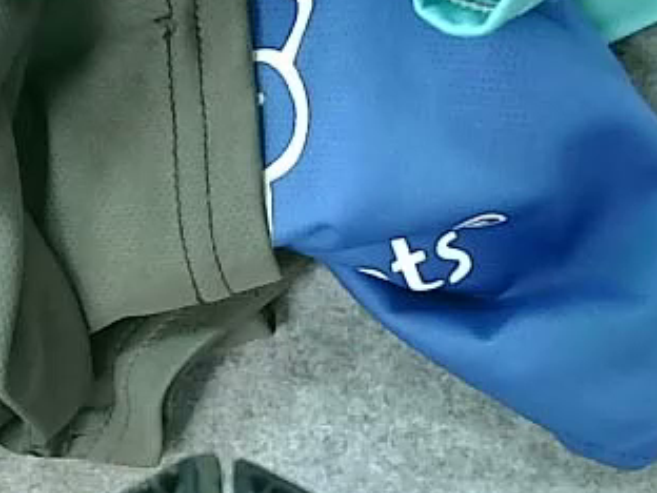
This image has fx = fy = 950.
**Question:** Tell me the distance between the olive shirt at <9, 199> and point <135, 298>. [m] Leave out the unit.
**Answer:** 0.04

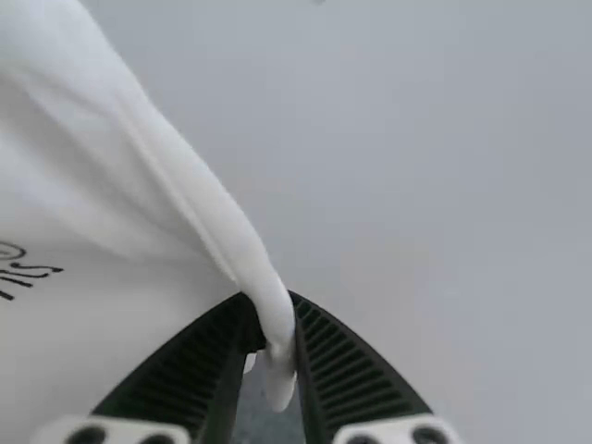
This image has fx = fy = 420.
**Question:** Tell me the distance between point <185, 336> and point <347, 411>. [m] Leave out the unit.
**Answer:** 0.04

